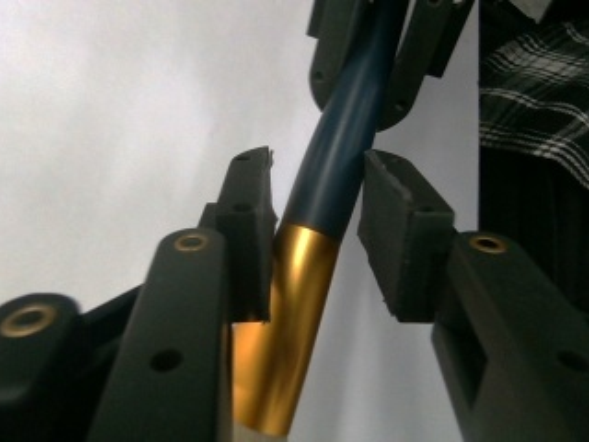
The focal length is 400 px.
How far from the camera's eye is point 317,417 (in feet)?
0.515

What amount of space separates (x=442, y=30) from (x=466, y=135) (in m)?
0.101

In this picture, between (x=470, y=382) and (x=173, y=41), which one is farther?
(x=173, y=41)

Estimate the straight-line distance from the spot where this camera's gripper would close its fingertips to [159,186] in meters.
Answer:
0.095

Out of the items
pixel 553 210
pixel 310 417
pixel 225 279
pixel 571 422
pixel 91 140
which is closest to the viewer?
pixel 571 422

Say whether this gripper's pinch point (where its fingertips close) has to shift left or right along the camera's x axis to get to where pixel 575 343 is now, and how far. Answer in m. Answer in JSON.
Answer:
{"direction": "right", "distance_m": 0.035}

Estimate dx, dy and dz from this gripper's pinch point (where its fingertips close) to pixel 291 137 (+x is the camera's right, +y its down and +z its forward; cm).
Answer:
(-0.6, -3.5, 8.0)

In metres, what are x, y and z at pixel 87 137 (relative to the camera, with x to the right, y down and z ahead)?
(-0.094, -0.038, 0.180)

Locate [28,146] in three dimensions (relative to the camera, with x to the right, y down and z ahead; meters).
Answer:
(-0.118, -0.033, 0.176)

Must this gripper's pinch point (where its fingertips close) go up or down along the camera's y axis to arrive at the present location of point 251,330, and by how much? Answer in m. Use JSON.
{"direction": "down", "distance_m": 0.030}

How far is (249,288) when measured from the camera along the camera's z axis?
0.273 feet

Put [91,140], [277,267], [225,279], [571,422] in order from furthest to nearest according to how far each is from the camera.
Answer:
[91,140], [277,267], [225,279], [571,422]

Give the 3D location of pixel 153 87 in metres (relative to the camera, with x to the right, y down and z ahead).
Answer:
(-0.067, -0.063, 0.189)

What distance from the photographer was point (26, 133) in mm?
178

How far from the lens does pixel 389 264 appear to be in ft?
0.302

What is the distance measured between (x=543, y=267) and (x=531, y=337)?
17.0cm

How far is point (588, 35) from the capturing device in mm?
241

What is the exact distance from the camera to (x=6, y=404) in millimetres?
47

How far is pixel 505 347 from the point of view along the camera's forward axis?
58mm

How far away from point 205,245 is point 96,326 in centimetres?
2.4

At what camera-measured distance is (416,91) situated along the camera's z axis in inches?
4.57

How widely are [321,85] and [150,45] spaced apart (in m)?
0.124

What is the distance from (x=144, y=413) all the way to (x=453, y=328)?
2.41 inches

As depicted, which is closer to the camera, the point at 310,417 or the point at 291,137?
the point at 310,417

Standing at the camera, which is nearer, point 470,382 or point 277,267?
point 470,382

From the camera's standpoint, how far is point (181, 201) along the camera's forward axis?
0.175 m

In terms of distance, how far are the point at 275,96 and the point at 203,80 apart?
0.116 feet
